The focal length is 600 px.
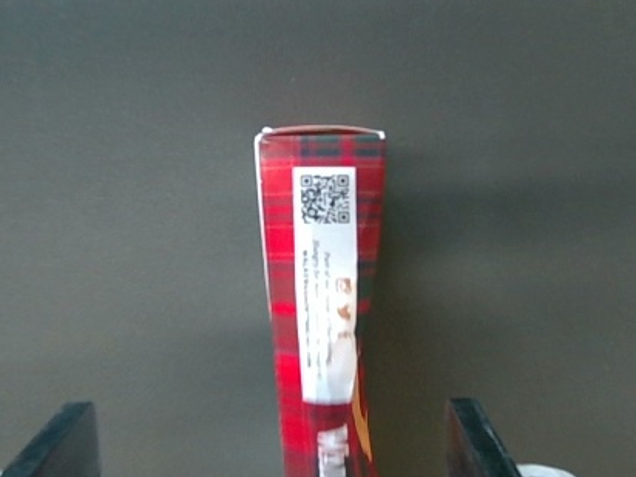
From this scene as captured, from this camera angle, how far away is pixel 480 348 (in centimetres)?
30.0

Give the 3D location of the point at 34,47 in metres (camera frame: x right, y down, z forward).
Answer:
(-0.133, -0.090, 0.276)

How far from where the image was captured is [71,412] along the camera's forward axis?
140 millimetres

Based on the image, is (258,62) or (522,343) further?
(522,343)

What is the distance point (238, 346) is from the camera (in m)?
0.295

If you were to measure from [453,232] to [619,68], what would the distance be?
0.372ft

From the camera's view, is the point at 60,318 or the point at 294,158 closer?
the point at 294,158

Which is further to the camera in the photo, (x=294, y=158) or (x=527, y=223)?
(x=527, y=223)

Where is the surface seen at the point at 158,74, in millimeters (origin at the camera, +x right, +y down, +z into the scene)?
(-76, -78, 279)

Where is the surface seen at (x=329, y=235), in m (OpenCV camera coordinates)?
(0.003, -0.001, 0.179)

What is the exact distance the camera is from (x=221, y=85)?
28.1 centimetres

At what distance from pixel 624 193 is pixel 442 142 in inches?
3.72

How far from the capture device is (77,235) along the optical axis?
28.6 cm

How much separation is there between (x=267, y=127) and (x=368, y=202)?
4.65 inches

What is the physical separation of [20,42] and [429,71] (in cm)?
19.4

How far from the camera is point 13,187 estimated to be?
0.926 feet

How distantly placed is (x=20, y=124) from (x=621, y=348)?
31.4cm

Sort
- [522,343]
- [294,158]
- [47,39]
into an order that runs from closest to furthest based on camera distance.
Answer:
[294,158] < [47,39] < [522,343]

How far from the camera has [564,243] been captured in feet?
0.972

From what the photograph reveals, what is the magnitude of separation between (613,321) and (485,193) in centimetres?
9.2

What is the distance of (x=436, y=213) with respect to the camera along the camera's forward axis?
0.956 ft

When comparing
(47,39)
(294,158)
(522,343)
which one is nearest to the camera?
(294,158)

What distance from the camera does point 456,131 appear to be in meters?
0.288
